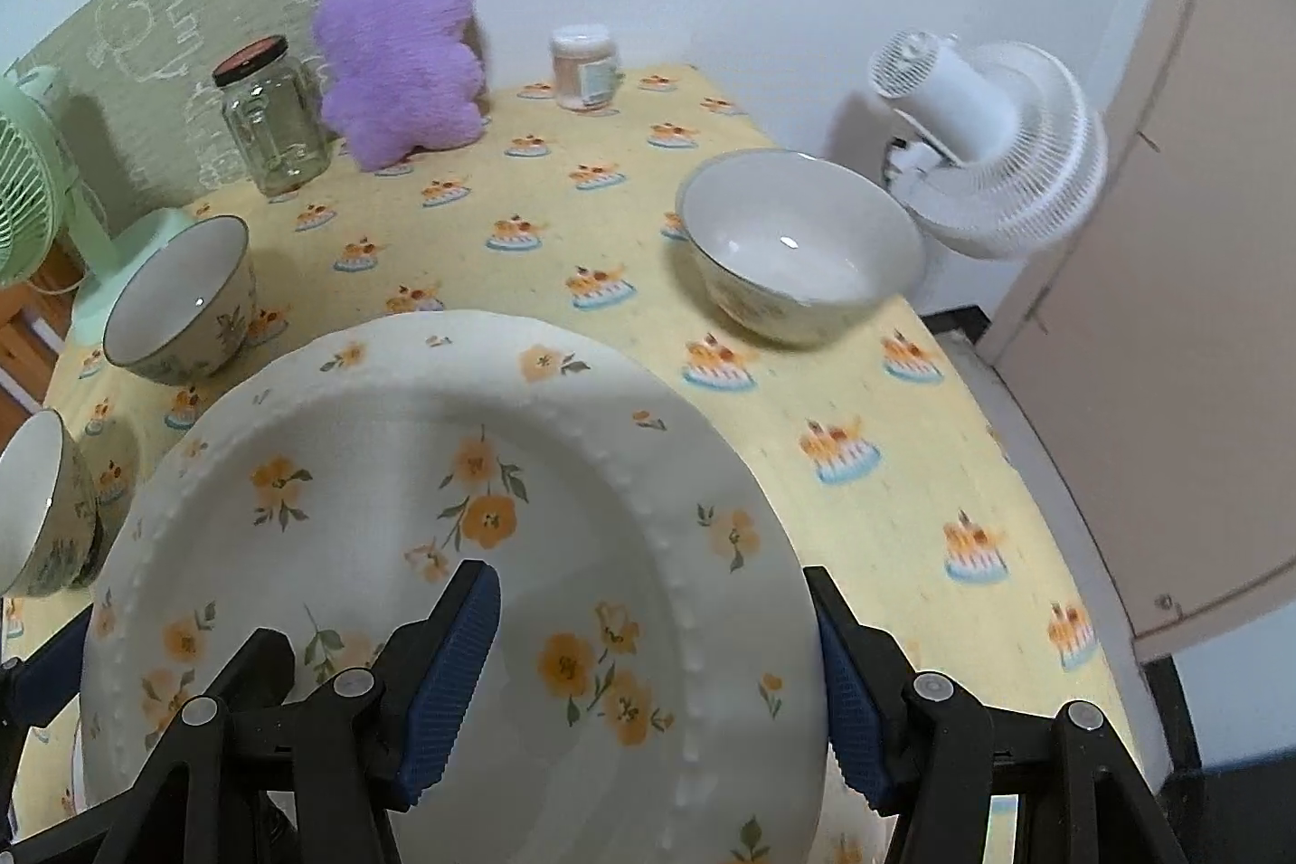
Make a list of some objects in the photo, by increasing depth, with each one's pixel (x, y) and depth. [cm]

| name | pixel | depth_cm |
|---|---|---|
| white floral bowl | [795, 248] | 30.0 |
| glass jar | [270, 108] | 32.0 |
| small white jar | [585, 58] | 39.2 |
| white fan | [1007, 159] | 44.5 |

